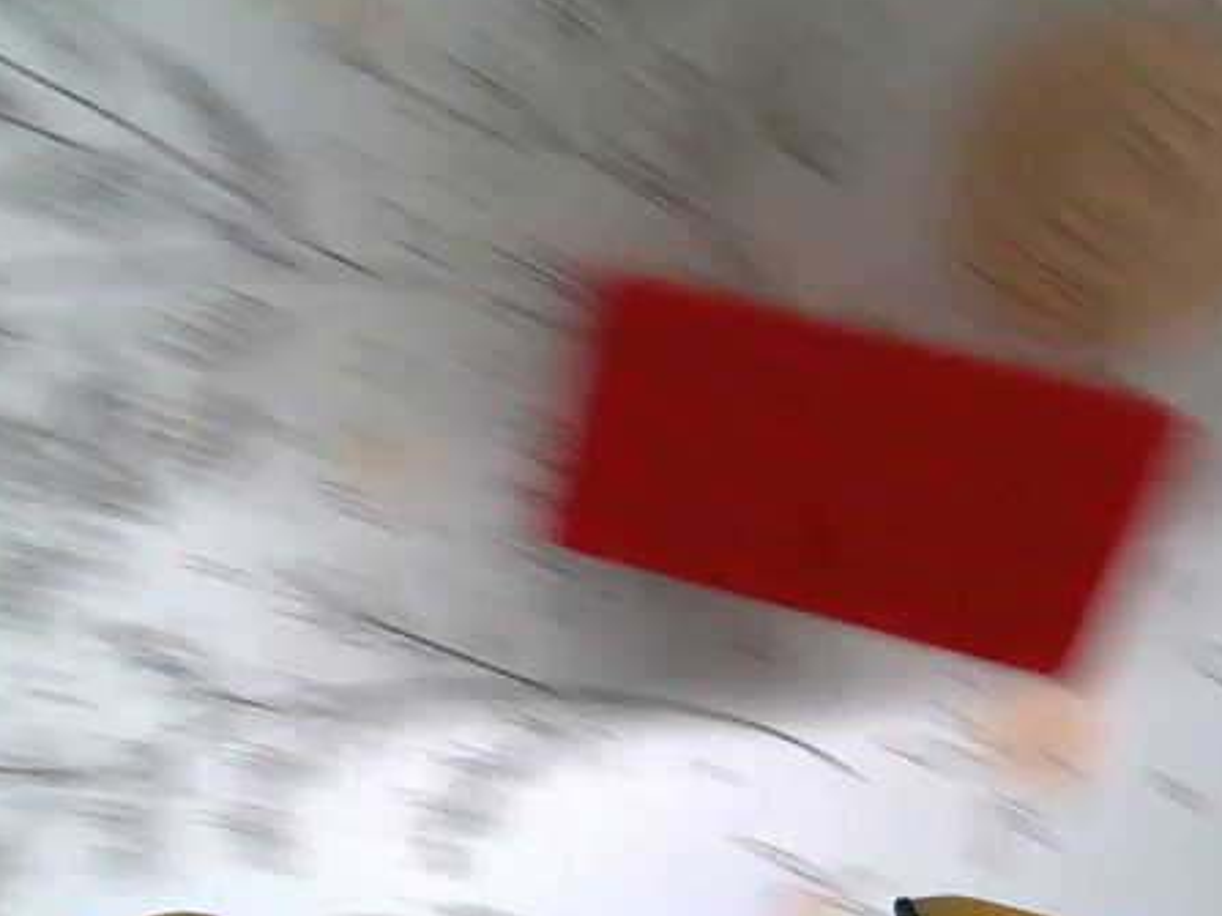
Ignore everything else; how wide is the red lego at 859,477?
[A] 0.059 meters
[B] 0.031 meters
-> B
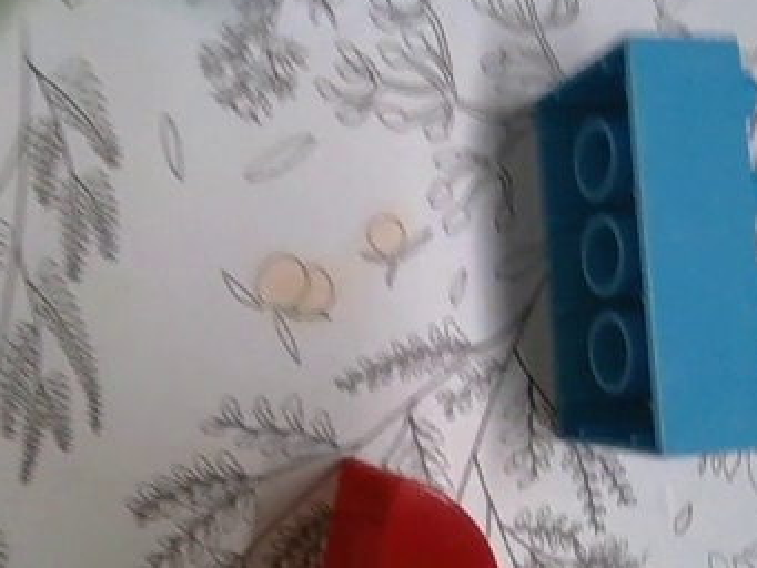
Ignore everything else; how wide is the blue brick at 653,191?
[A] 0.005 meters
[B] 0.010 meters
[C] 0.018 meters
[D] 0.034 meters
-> D
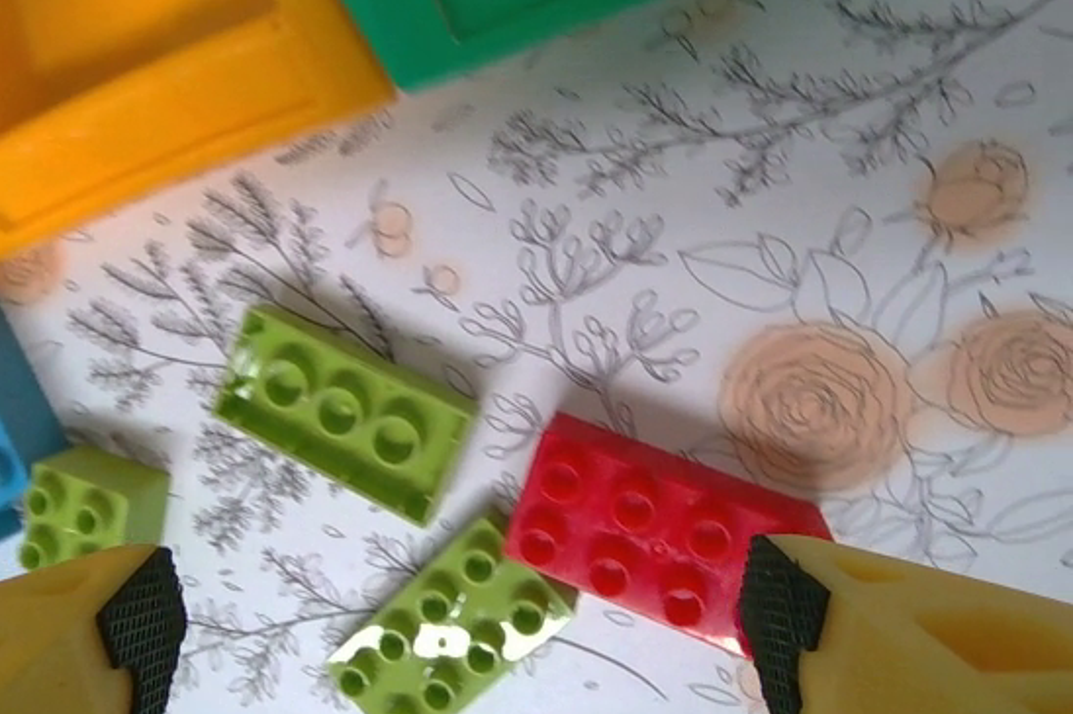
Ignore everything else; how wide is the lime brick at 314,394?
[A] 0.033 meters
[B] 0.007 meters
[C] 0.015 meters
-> A
